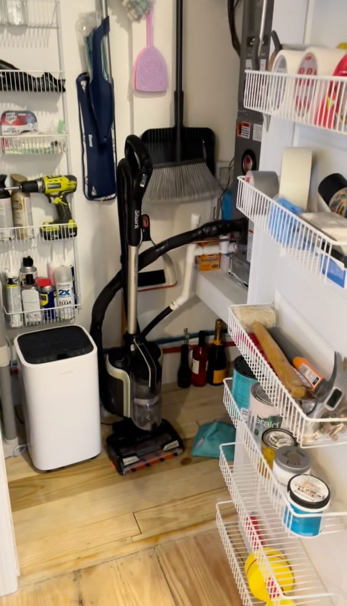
Q1. Estimate depth: the shark vacuum cleaner.
A1. 2.79 m.

Q2. Work out how far the surface at 107,217 is from the camera's viewpoint.
A2. 2.90 m.

Q3. Depth estimate for the surface at 119,119, please.
A3. 2.80 m.

Q4. Would you say the surface at 113,121 lies more than 5 m from where the camera is?
A4. No.

Q5. How far off is the surface at 145,83 from whoever took this picture?
A5. 2.76 m.

Q6. Measure the straight-line distance from the surface at 119,119 to the shark vacuum cleaner located at 136,351.
A6. 0.81 m.

